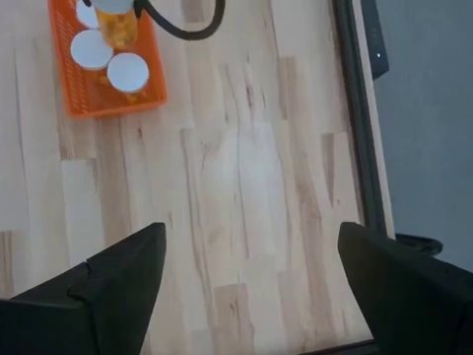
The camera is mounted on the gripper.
Operator: You're trying to reach the small pill bottle at pixel x=115, y=28. Move left or right?
Robot: Left.
Operator: With 40 cm more along my pointing direction, would I still be short of the white cap at pixel x=128, y=70?
Robot: Nope.
Operator: Please say if the orange basket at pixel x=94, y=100 is on the left or right of the tool.
Robot: Left.
Operator: After going 20 cm forward, am I still short of the small pill bottle at pixel x=115, y=28?
Robot: Yep.
